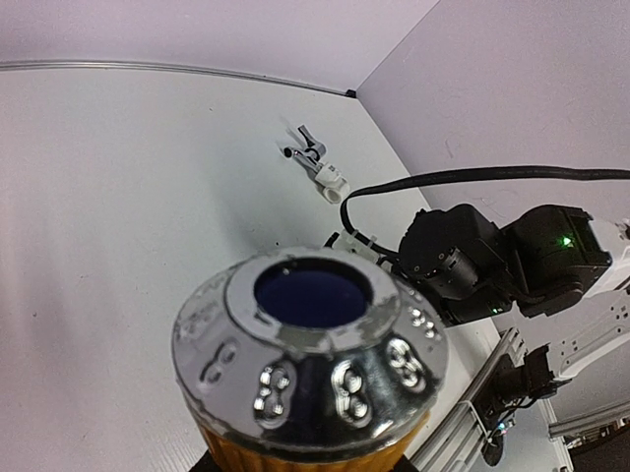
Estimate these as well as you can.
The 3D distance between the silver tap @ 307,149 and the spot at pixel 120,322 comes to 40 cm.
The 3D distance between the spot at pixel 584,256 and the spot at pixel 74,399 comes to 44 cm.
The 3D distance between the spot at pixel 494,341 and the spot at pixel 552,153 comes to 42 cm.
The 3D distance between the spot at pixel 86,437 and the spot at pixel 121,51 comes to 57 cm.
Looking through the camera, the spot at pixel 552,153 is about 55 cm away.
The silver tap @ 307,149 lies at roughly 56 cm from the camera.
